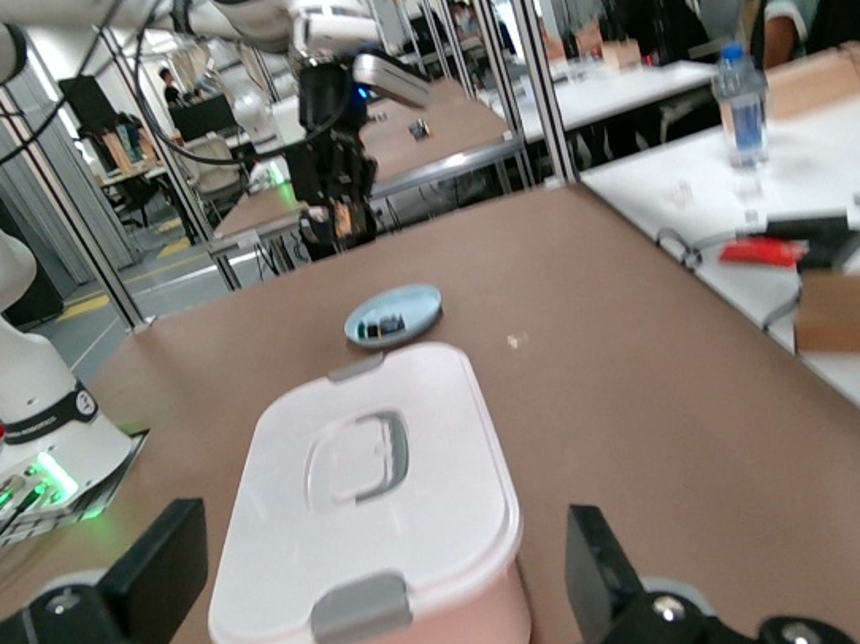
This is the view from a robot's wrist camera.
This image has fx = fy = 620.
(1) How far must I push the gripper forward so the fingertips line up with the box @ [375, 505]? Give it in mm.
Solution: 287 millimeters
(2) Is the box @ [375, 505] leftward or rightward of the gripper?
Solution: left
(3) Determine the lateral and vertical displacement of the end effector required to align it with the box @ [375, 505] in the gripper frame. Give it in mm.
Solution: left: 30 millimeters, down: 134 millimeters
